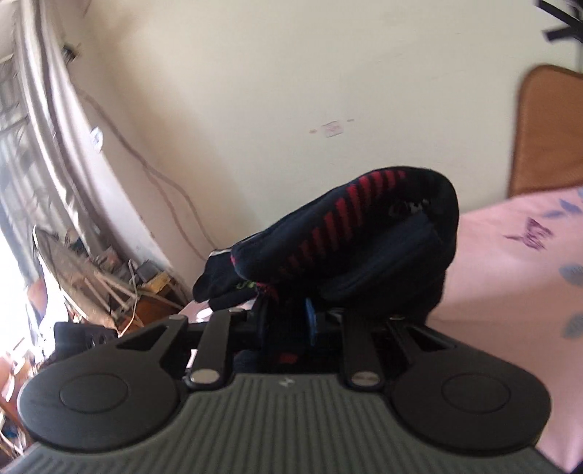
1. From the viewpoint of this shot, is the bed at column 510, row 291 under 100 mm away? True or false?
False
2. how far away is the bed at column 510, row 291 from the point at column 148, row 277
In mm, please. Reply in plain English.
It comes to 906 mm.
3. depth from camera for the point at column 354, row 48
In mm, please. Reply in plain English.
About 364 mm.
